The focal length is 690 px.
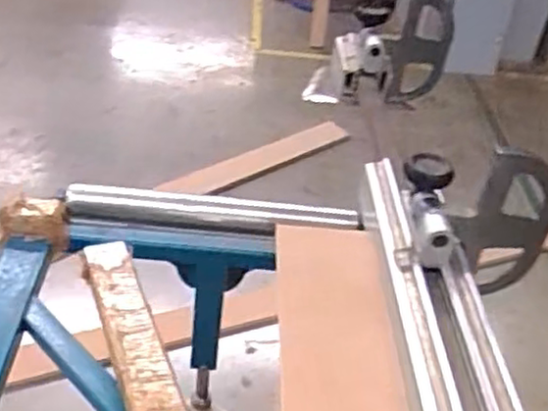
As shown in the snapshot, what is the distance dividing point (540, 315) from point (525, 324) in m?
0.06

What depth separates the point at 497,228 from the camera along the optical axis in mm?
774

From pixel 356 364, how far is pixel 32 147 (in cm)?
211.8

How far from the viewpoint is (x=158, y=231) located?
0.92 m

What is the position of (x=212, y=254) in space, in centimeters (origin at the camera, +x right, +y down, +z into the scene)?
(-8.2, 6.5, 91.6)

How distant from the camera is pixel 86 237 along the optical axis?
0.89 metres

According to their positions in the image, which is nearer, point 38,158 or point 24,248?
point 24,248

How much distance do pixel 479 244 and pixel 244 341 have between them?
1.11 meters

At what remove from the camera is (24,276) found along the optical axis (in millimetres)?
814

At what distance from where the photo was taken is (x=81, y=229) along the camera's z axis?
90.8 cm

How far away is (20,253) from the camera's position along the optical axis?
84.2 centimetres

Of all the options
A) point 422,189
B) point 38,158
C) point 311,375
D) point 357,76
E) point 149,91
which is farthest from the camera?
point 149,91

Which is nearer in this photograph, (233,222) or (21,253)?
(21,253)

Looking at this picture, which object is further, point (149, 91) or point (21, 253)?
point (149, 91)

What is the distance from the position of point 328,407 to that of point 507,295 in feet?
5.06

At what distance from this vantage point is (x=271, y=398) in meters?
1.69

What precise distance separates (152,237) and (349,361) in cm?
32.8

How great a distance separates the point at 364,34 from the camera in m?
1.18

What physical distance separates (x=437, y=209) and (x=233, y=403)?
1.04 metres

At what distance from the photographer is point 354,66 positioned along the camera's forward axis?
119.5 cm

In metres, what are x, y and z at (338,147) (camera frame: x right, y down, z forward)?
(0.259, -0.233, 2.805)

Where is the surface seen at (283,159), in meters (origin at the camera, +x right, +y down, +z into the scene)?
(0.035, -0.168, 2.528)

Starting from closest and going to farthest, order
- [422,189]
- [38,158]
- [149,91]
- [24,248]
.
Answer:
[422,189], [24,248], [38,158], [149,91]
